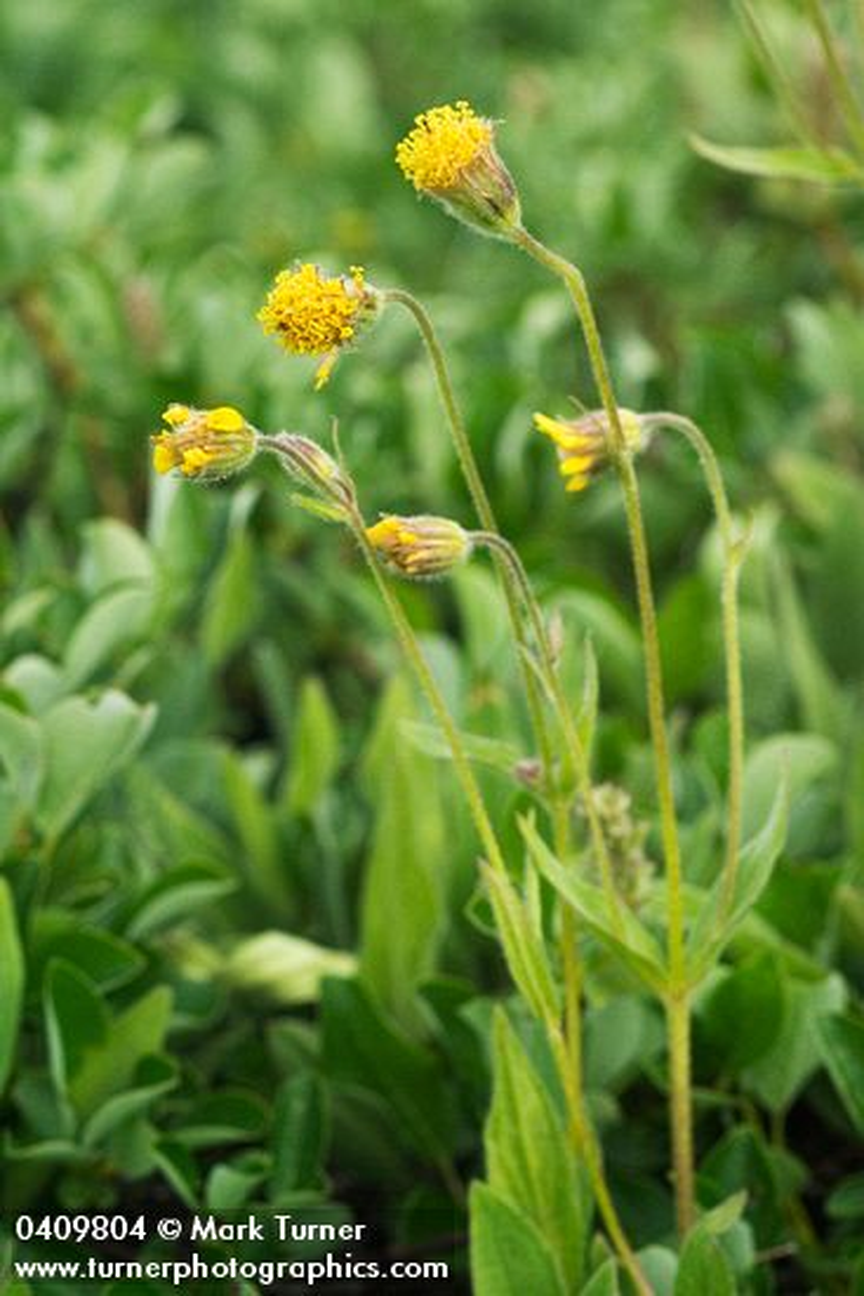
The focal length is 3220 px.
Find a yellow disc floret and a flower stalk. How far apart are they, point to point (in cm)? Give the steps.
Yellow disc floret: at (318, 312), depth ~ 46.6 cm
Flower stalk: at (660, 736), depth ~ 49.6 cm
Gap in the image plane ~ 8.1 cm
Depth gap = 49.6 - 46.6 = 3.0 cm
Total distance = sqrt(gap in the image plane**2 + depth gap**2) = sqrt(8.1**2 + 3.0**2) = 8.6 cm
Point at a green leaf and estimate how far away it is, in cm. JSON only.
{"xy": [403, 882], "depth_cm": 59.5}
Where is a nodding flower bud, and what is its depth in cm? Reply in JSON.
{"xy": [462, 168], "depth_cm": 47.1}
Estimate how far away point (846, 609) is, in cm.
71.5
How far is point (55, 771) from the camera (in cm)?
58.7
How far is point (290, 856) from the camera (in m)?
0.65
